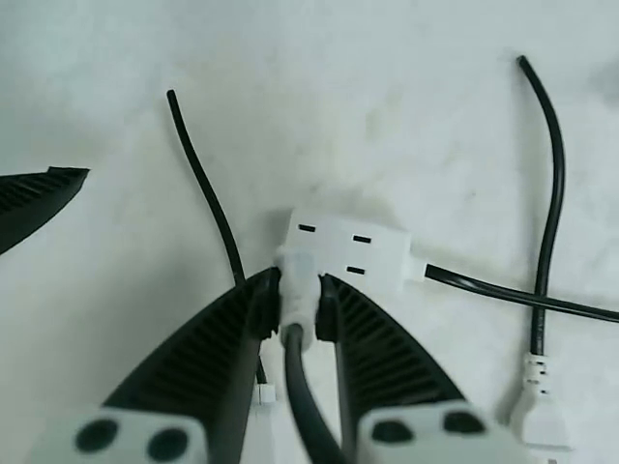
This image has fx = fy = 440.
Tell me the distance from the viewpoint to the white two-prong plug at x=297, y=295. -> Roughly 121 mm.
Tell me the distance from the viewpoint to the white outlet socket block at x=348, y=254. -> Roughly 182 mm.
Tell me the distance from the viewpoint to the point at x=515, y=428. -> Roughly 180 mm.
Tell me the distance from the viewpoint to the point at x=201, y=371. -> Roughly 91 mm.
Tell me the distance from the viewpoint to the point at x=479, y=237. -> Roughly 191 mm.
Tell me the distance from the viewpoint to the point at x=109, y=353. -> Roughly 194 mm.
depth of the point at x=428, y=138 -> Somewhere near 198 mm.
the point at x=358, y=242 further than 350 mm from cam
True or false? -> False
